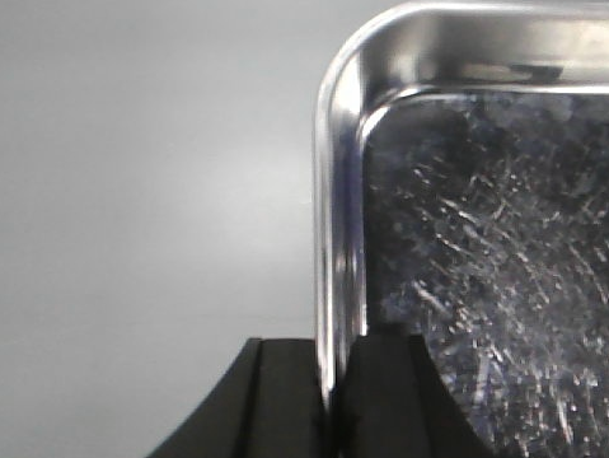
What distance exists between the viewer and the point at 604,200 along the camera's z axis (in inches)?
5.00

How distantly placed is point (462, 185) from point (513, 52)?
4.0 cm

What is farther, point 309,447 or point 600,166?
point 600,166

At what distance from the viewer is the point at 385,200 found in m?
0.132

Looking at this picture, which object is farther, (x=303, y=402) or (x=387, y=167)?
(x=387, y=167)

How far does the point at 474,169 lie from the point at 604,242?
1.14 inches

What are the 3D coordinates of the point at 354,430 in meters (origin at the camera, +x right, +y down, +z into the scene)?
(0.007, 0.028, 0.088)

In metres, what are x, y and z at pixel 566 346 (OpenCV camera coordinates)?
(0.050, 0.022, 0.121)

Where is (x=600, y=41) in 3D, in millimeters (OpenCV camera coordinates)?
(71, -45, 147)

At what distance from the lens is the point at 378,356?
102 millimetres

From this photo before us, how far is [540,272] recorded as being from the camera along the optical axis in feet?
0.404

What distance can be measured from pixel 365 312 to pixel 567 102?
6.4cm

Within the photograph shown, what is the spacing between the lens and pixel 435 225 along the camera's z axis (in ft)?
0.412

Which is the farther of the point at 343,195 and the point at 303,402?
the point at 343,195

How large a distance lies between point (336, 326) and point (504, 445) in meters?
0.047

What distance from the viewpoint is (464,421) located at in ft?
0.289

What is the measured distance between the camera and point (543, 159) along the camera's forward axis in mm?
130

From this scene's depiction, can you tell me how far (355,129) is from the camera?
5.70 inches

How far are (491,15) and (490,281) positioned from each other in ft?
0.214

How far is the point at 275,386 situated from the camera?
98 mm

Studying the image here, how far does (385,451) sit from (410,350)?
26 millimetres
